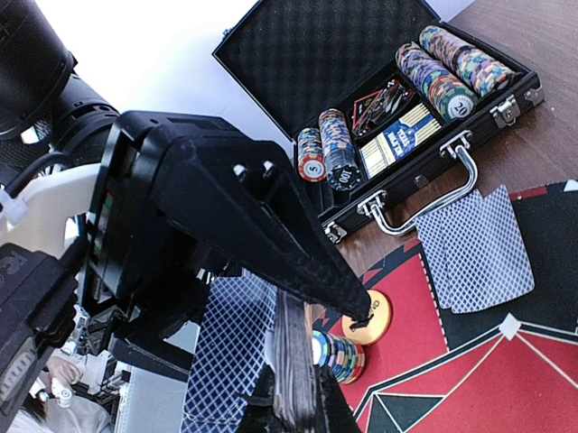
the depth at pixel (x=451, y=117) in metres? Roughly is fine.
That's 0.25 meters.
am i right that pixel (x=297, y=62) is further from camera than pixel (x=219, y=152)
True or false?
true
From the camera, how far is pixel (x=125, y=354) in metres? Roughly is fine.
Estimated at 0.11 meters.
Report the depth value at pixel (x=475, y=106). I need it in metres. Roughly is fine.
Approximately 0.22 meters.
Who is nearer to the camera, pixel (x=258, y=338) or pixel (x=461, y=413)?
Closer: pixel (x=258, y=338)
